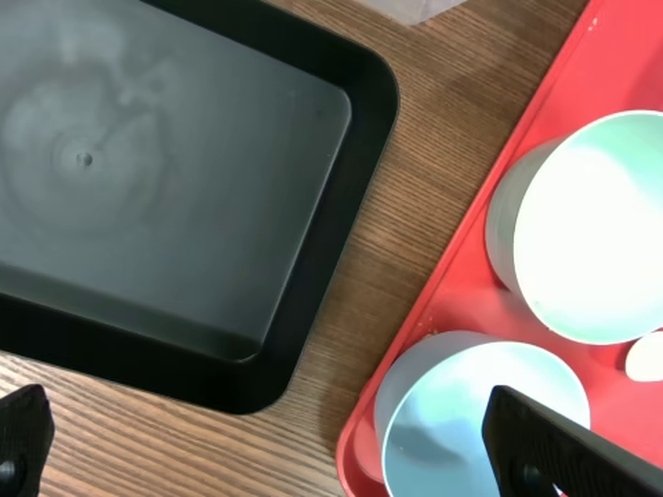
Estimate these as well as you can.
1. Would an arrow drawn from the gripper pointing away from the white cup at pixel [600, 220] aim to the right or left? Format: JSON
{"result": "left"}
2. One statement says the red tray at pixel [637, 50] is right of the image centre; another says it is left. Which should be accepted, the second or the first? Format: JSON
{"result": "the first"}
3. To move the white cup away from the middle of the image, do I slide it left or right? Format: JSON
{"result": "right"}
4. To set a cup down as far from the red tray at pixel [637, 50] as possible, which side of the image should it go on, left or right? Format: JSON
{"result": "left"}
